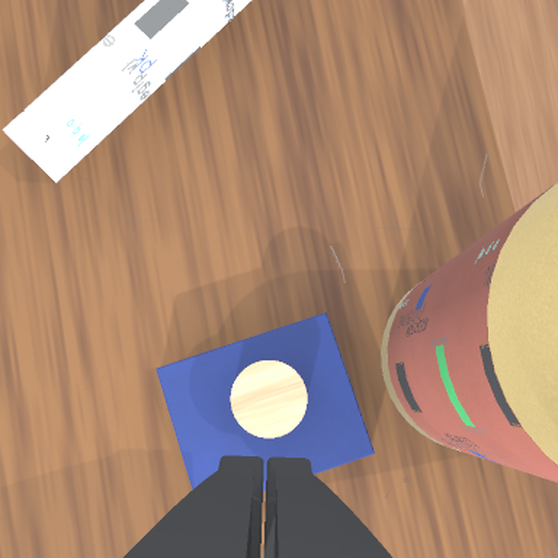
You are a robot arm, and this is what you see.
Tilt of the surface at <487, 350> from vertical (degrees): 1
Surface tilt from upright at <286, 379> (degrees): 90
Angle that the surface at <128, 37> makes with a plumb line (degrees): 90
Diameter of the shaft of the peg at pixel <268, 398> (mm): 26
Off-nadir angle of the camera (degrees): 9
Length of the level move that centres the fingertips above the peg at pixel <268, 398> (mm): 21
